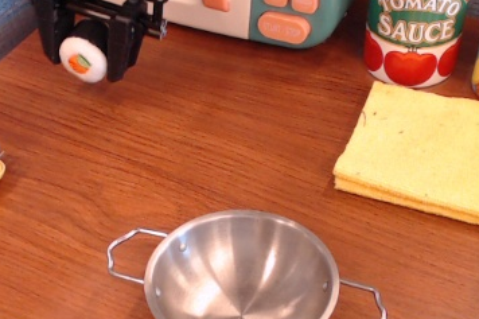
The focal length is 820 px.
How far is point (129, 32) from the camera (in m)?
0.510
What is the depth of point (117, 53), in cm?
52.2
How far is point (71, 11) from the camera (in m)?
0.526
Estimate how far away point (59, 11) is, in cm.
53.1
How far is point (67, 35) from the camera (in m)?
0.554
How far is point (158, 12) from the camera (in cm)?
50.7
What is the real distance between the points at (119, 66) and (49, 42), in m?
0.051
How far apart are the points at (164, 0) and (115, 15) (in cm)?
3.7
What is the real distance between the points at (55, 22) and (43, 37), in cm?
1.3
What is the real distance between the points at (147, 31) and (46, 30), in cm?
6.9
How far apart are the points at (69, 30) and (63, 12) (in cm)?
1.8
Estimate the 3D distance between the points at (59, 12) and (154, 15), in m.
0.068
